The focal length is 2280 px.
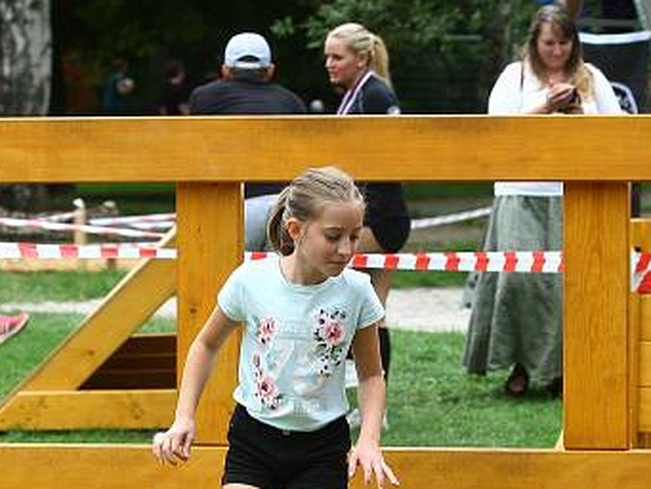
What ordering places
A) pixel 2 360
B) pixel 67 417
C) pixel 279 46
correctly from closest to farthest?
1. pixel 67 417
2. pixel 2 360
3. pixel 279 46

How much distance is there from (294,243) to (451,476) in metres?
0.75

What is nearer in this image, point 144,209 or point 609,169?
point 609,169

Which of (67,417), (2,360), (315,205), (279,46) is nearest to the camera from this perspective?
(315,205)

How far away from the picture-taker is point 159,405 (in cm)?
1096

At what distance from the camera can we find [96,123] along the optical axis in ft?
19.4

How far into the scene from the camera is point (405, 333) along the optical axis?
14910 mm

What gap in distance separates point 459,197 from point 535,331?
2342 centimetres

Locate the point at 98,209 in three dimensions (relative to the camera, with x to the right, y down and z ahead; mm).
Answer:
(-2753, -426, 27785)

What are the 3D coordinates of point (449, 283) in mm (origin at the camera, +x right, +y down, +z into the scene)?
(1092, 344, 20056)

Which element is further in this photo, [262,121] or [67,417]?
[67,417]

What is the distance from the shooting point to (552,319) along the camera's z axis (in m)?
11.6

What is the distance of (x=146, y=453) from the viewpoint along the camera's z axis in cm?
586

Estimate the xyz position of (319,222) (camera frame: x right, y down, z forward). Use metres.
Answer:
(-0.01, -0.05, 5.41)

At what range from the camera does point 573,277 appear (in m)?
5.76

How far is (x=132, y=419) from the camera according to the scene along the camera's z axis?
35.7 feet

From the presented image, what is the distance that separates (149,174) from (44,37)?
23.7 m

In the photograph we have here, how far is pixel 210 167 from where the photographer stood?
5.84m

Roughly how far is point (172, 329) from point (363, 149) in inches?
347

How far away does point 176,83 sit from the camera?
117 feet

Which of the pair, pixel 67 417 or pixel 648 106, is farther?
pixel 648 106

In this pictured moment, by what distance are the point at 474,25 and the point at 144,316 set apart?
489 inches

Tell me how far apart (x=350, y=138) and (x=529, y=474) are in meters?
0.96
